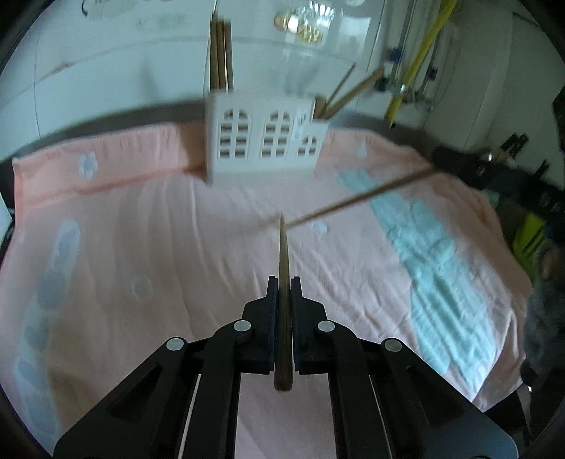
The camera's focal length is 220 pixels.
Judging from the image, how far is the white holder at (263, 142) from the towel at (176, 247) (centimetres)? Tell me briefly. ~18.3 centimetres
Work out whether the towel at (176, 247) or the point at (206, 189) is the more distant one. Tell me briefly. The point at (206, 189) sits farther back.
Need to know if the white holder at (263, 142) is further from the camera than the point at (204, 344). True or false? true
